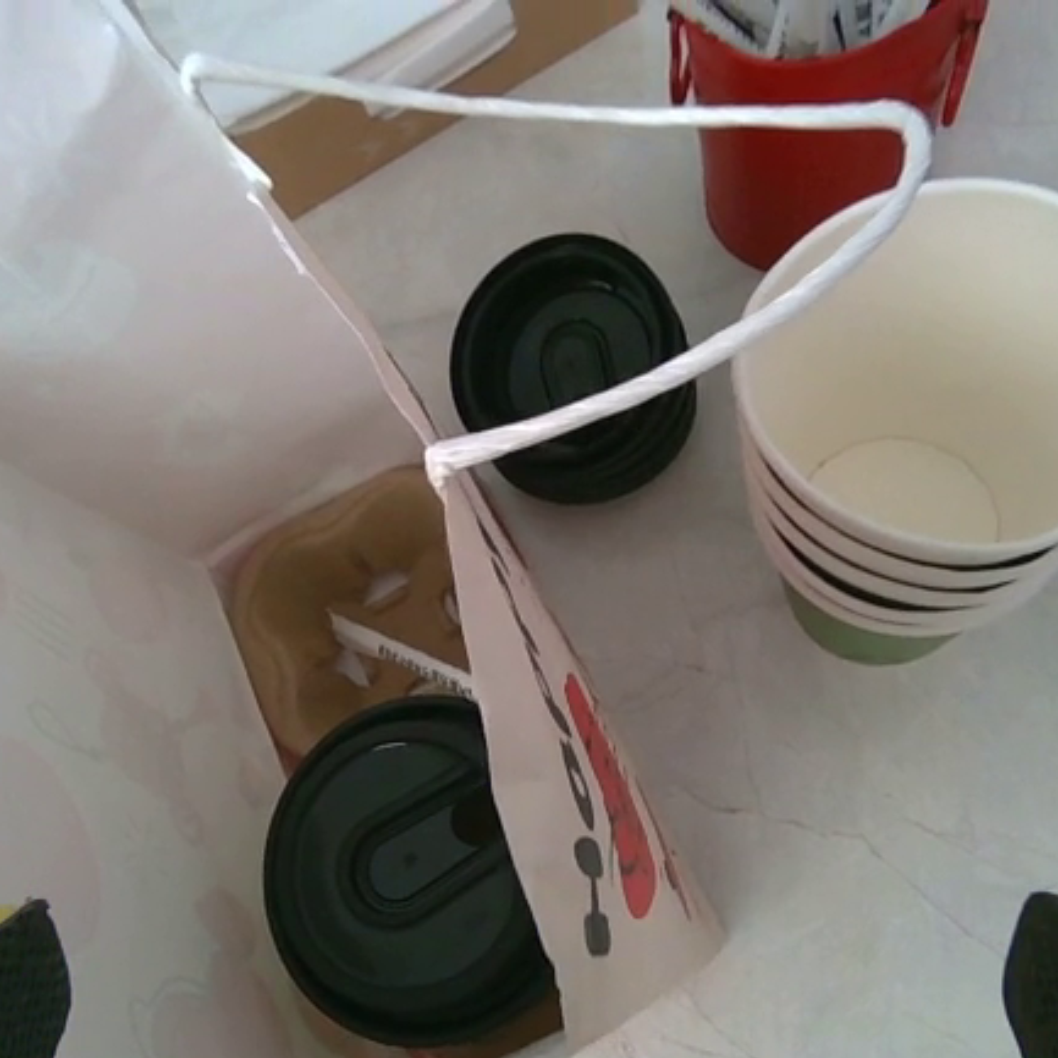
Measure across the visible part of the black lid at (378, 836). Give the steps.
Actual size ≈ 8.4 cm
Edges: (347, 722), (437, 1044)
Size in pixels = √((437 - 347)² + (1044 - 722)²) = 334 px
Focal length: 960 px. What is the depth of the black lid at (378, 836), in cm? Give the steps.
Depth = focal length · actual size / size in pixels = 960 · 8.4 / 334 = 24.1 cm
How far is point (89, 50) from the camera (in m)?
0.19
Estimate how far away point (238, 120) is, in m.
0.42
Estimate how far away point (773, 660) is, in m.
0.36
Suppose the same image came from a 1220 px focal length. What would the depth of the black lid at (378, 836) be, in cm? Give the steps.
Depth = focal length · actual size / size in pixels = 1220 · 8.4 / 334 = 30.7 cm
